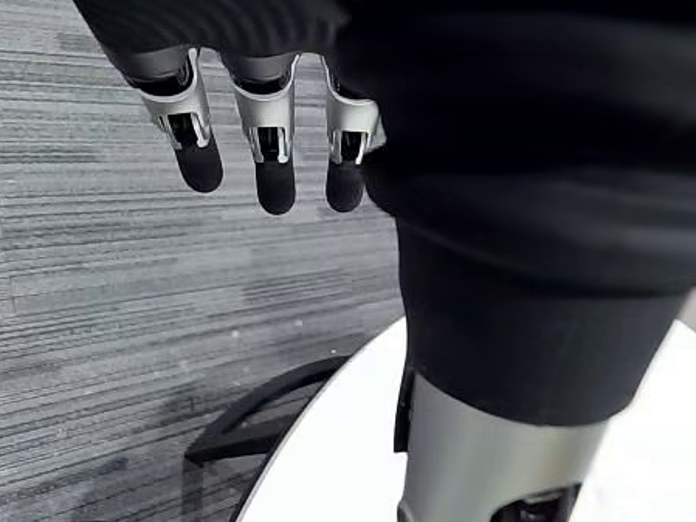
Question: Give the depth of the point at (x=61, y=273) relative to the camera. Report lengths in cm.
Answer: About 62 centimetres.

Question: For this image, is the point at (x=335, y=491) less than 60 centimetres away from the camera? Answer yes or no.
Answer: Yes.

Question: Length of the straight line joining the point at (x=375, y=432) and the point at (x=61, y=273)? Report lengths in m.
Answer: 0.51 metres

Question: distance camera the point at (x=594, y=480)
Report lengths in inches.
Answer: 15 inches, roughly.

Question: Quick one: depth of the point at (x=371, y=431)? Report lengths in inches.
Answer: About 12 inches from the camera.

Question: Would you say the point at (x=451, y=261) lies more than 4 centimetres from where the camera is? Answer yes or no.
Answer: Yes.

